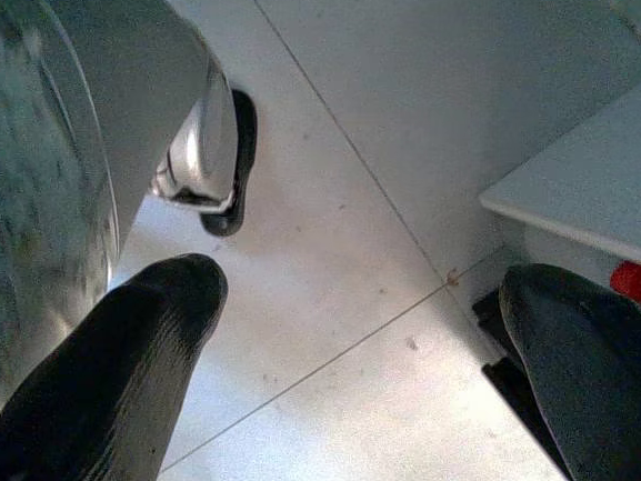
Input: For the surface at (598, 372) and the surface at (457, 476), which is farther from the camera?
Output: The surface at (457, 476)
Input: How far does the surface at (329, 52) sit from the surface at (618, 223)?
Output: 406 millimeters
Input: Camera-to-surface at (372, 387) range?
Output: 676 millimeters
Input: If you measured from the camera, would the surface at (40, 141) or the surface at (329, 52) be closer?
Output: The surface at (40, 141)
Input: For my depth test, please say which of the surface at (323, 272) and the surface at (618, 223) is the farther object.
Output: The surface at (323, 272)
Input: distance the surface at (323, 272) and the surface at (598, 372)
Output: 571 millimeters
